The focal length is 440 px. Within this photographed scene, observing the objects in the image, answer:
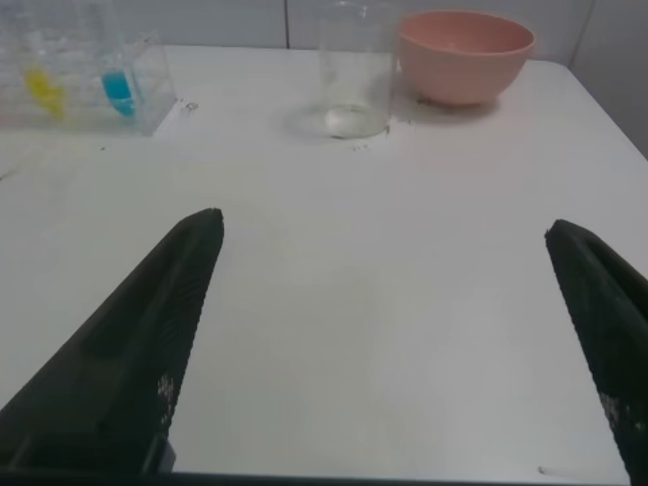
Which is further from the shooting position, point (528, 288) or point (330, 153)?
point (330, 153)

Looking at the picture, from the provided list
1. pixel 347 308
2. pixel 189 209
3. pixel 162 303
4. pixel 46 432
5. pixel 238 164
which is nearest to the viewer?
pixel 46 432

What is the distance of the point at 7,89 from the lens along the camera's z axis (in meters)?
0.449

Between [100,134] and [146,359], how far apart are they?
435mm

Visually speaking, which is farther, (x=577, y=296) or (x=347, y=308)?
(x=347, y=308)

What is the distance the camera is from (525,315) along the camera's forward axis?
0.891 ft

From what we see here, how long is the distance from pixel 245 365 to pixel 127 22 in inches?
22.43

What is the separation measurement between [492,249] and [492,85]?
211 millimetres

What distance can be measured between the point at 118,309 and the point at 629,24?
2.288 ft

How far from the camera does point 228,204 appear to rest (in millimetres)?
361

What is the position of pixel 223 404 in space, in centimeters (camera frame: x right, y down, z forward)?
(-5.3, 8.5, 23.3)

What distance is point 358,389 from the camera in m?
0.237

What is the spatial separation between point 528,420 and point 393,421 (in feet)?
0.233

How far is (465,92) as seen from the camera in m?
0.445

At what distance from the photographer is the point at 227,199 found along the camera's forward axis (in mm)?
367

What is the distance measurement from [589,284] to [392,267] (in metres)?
0.209

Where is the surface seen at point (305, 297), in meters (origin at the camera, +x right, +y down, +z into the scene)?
(-0.011, 0.036, 0.287)

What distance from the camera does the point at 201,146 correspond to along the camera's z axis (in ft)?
1.407

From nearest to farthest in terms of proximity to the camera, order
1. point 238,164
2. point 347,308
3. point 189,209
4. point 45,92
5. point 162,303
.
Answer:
1. point 162,303
2. point 347,308
3. point 189,209
4. point 238,164
5. point 45,92

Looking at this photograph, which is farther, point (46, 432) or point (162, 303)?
point (162, 303)

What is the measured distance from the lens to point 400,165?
15.77 inches

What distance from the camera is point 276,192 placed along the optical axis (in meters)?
0.372

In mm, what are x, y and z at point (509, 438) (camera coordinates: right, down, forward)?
(94, 99, 215)
